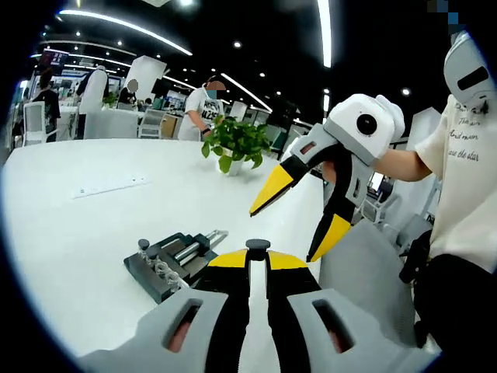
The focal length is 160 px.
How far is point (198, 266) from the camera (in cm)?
23.4
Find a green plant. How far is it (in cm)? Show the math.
Position in the image: (245, 139)
Edge pixels: (205, 139), (261, 152)
Apparent size = sqrt((261 - 205)^2 + (152 - 139)^2) = 57 px
Actual size: about 27.2 cm
Depth = focal length * actual size / apparent size = 160 * 27.2 / 57 = 76.4 cm
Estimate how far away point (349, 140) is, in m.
0.154
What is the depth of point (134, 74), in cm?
311.9
